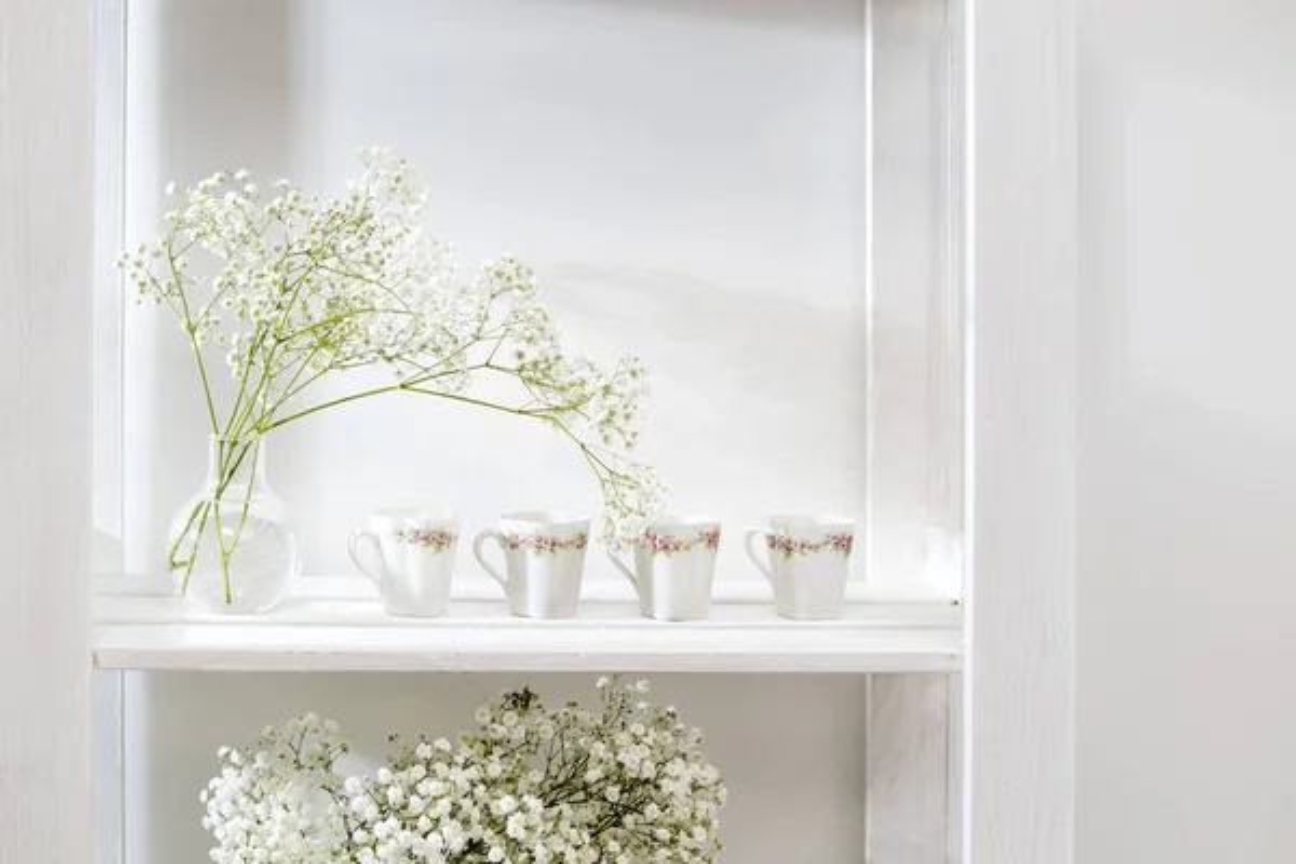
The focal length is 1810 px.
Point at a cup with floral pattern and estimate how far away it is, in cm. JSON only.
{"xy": [675, 567], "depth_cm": 107.7}
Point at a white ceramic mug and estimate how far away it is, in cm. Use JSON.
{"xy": [538, 562], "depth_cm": 107.0}
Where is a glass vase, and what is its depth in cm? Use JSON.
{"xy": [234, 534], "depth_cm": 108.1}
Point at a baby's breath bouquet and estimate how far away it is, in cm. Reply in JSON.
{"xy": [357, 318], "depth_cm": 107.7}
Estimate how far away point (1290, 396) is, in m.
1.23
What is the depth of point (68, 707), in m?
0.97
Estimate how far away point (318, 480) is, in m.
1.19
